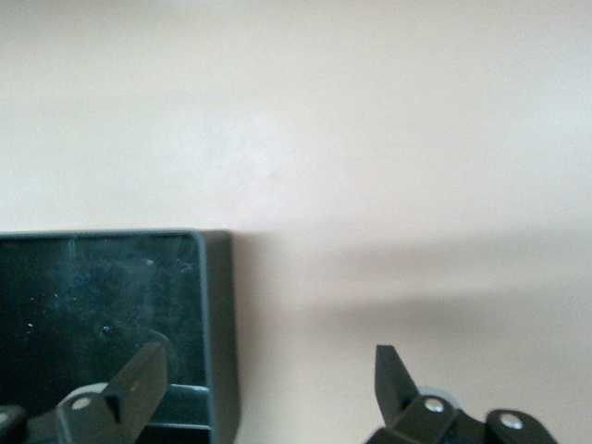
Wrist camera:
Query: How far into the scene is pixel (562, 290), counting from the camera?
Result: about 33.8 centimeters
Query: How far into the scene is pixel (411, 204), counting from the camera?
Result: about 35.1 centimeters
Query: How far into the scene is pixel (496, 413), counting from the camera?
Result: about 10.1 centimeters
